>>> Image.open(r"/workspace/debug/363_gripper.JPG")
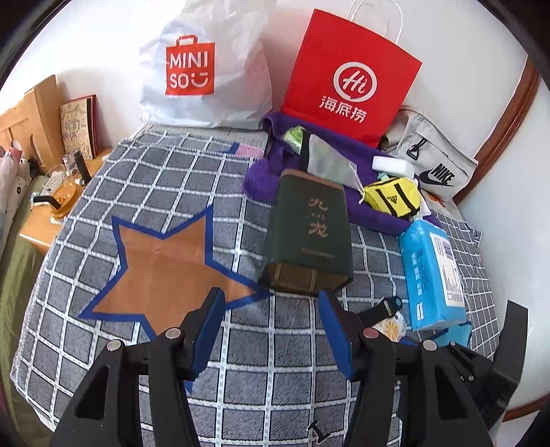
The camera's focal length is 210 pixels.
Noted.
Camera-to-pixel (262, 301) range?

That's 20.4 cm.

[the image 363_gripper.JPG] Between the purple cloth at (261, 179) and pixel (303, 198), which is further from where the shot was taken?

The purple cloth at (261, 179), it's more distant.

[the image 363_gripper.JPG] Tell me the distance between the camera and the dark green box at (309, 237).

The camera is 18.2 cm from the dark green box at (309, 237).

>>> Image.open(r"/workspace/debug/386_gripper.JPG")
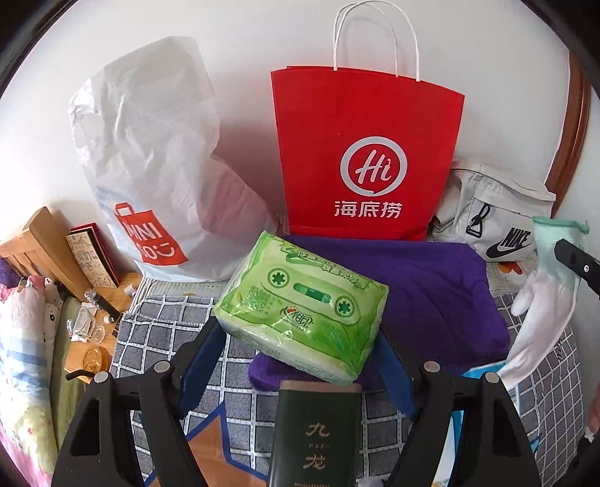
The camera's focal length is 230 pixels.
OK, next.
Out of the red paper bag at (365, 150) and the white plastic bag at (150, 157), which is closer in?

The white plastic bag is nearer.

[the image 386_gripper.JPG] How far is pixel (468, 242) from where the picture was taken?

The depth is 31.8 cm.

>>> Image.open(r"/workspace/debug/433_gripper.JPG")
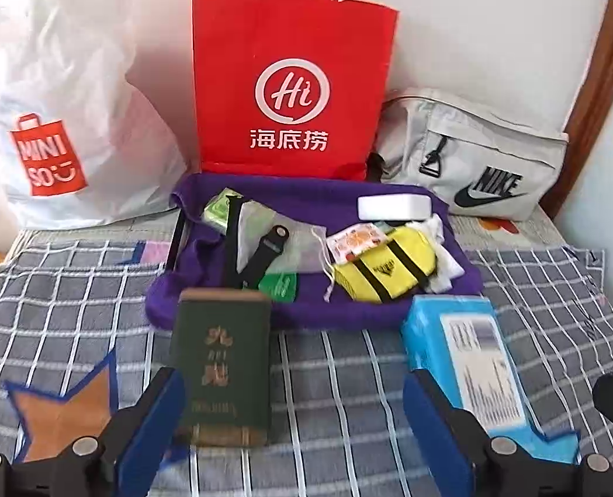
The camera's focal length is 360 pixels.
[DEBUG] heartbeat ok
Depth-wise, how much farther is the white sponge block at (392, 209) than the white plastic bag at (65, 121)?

by 13.5 cm

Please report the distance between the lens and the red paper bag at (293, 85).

It's roughly 38.7 cm from the lens.

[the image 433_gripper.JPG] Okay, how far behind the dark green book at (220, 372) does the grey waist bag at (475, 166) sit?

Roughly 22.9 cm farther from the camera.

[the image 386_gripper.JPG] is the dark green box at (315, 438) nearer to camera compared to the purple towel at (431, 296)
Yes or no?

Yes.

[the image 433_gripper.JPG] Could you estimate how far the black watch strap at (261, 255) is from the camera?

Depth: 38.8 cm.

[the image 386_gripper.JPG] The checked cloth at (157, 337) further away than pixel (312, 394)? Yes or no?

Yes.

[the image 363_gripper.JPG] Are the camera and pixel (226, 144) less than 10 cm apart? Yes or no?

No.

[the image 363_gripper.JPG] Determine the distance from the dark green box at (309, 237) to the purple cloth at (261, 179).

Estimated: 11.0 cm.

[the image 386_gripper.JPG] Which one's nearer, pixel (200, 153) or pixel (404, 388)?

Pixel (404, 388) is nearer the lens.

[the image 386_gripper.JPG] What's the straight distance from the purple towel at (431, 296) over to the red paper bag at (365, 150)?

Just about 23.0 cm.

